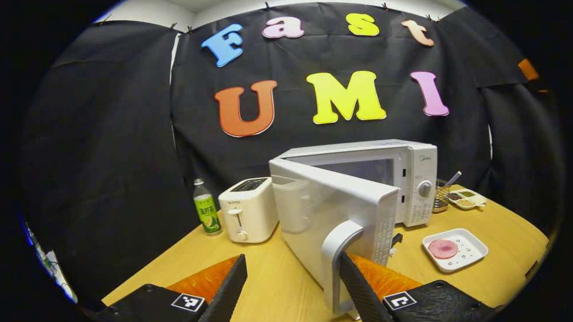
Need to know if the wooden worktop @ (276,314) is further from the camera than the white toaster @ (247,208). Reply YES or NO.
NO

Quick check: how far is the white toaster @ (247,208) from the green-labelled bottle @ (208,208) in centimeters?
Roughly 15.1 centimetres

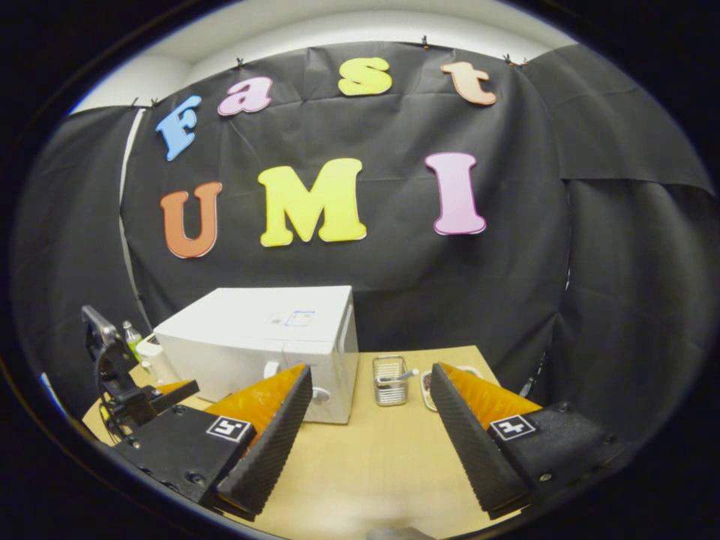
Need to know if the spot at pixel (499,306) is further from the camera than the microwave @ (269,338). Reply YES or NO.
YES

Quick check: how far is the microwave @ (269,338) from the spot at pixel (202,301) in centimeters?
Roughly 34.8 centimetres

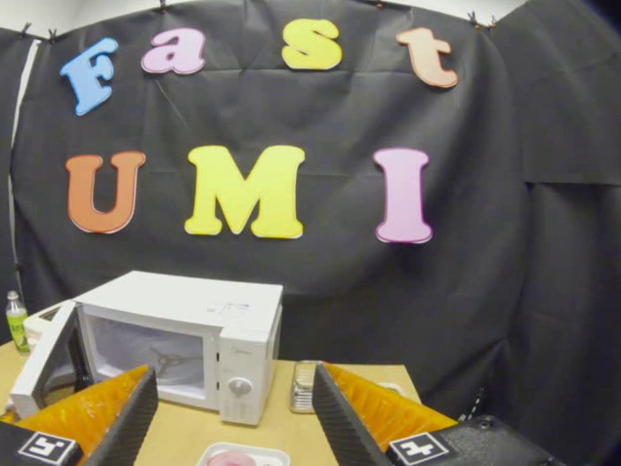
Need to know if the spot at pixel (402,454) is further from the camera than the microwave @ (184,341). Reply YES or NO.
NO

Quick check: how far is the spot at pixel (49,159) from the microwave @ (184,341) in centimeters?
Roughly 96.4 centimetres

